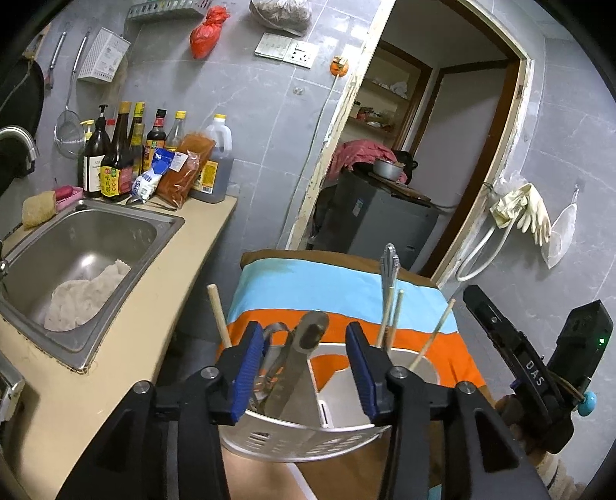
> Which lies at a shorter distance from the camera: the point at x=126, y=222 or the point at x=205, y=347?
The point at x=126, y=222.
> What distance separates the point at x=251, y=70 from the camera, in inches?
19.3 inches.
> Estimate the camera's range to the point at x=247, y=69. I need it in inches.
19.2 inches.
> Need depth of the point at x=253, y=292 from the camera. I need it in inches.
15.1 inches.
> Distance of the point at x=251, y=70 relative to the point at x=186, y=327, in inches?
41.3 inches.
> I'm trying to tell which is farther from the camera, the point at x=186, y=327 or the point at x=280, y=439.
The point at x=186, y=327.
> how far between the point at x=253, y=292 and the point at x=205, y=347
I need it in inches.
31.8 inches.
